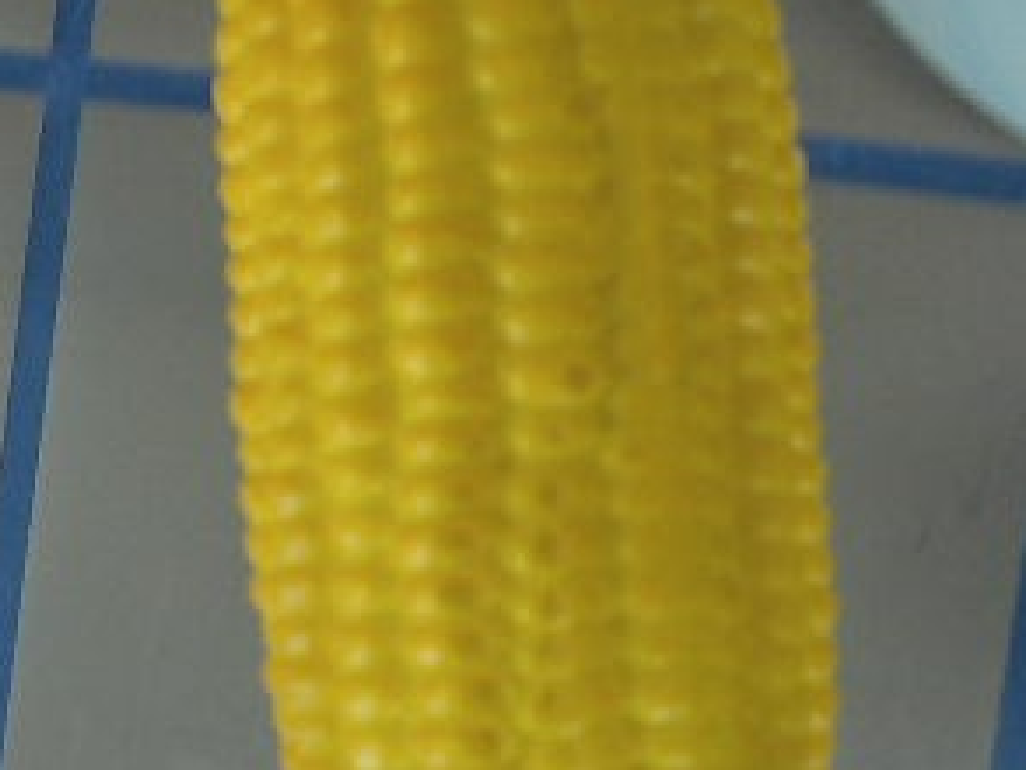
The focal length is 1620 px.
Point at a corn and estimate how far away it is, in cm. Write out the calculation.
Pixel: (513, 180)
Edge pixels: (242, 499), (821, 457)
Span in the image = √((821 − 242)² + (499 − 457)²) = 581 px
Physical span ≈ 4.6 cm
Depth = focal length × physical span ÷ span in the image = 1620 × 4.6 ÷ 581 = 12.8 cm
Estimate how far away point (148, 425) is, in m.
0.373
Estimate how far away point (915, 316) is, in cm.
34.4
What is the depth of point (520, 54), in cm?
12.2
